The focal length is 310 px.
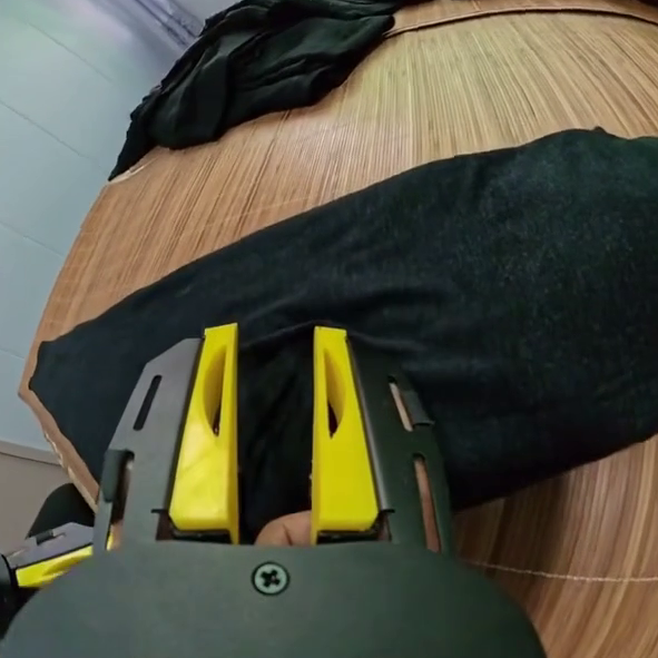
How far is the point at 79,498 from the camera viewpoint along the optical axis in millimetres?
380

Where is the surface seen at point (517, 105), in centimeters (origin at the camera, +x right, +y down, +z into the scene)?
(19.8, -22.2, 23.9)

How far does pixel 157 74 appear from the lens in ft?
5.064

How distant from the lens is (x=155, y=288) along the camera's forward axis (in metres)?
0.326

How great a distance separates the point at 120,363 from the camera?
1.028 feet

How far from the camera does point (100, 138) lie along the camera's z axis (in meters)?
1.327

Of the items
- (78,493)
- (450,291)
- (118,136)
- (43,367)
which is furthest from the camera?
(118,136)

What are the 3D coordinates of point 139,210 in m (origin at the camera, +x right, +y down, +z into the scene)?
(-0.449, -0.295, 0.636)

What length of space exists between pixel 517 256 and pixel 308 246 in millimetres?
144

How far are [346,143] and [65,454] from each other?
65.8 cm

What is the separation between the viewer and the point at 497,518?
139 millimetres

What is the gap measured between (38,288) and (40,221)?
37.0 cm

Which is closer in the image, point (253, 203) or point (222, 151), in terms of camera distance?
point (253, 203)

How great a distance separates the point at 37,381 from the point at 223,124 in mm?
717

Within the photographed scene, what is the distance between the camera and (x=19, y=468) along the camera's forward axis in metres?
0.938

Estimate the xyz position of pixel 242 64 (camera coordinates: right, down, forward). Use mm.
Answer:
(-145, -518, 465)

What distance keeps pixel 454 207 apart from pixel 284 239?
13.4 cm

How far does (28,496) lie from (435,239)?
1810 mm

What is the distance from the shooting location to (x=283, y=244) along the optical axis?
9.74 inches

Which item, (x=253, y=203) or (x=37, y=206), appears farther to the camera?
(x=37, y=206)

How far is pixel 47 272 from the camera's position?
3.852 ft

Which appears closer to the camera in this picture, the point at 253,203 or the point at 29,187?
the point at 253,203

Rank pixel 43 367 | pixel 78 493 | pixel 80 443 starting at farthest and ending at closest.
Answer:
1. pixel 43 367
2. pixel 78 493
3. pixel 80 443
